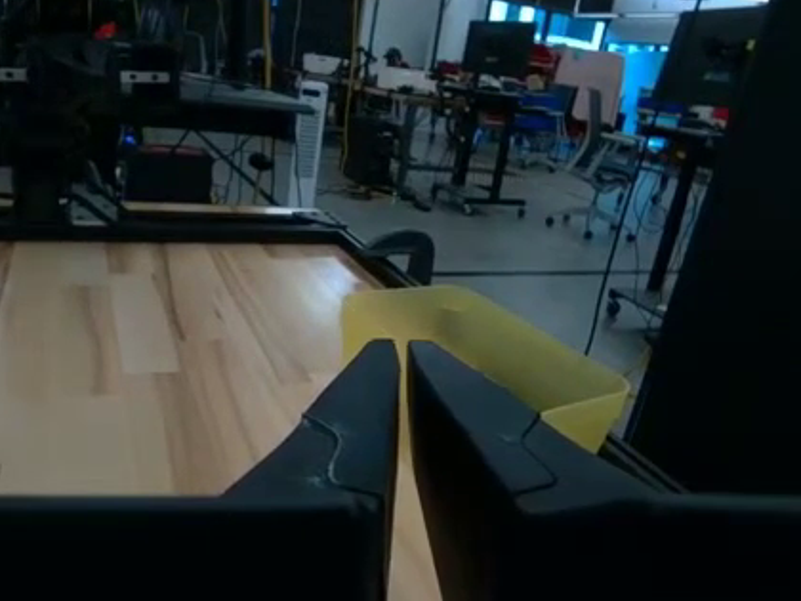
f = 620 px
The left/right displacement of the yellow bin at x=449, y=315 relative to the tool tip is 9 cm right.
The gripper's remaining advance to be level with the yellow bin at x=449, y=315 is 39 cm.
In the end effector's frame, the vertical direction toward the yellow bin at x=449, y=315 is down.
